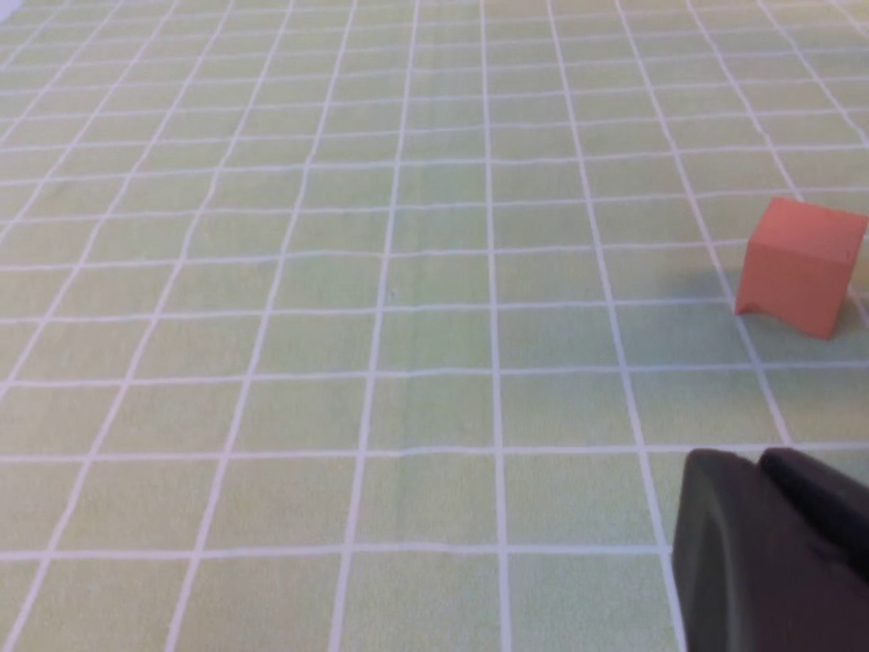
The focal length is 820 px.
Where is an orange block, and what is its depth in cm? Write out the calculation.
Pixel: (801, 265)
Edges: (781, 319), (816, 205)
Size in the image = √((816 - 781)² + (319 - 205)²) = 119 px
True size ≈ 4.7 cm
Distance from the camera = focal length × true size / size in the image = 820 × 4.7 / 119 = 32.4 cm
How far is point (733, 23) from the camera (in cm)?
56.1
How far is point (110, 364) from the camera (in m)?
0.346
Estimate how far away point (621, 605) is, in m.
0.246
